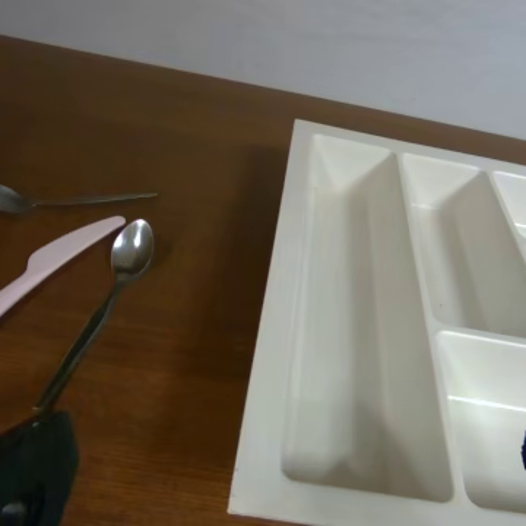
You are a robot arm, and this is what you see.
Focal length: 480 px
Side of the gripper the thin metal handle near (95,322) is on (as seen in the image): left
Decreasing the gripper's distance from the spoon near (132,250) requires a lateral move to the left.
